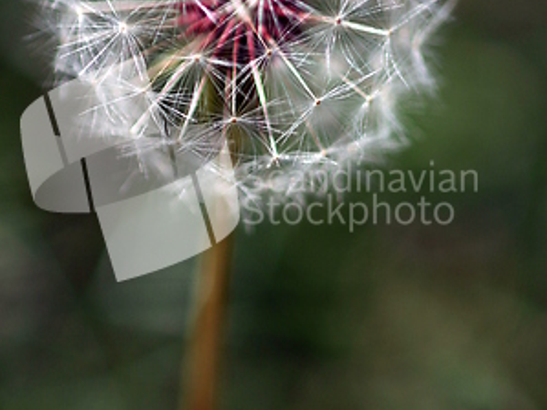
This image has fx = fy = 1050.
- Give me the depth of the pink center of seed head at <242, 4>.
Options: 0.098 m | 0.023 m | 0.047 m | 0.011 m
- 0.098 m
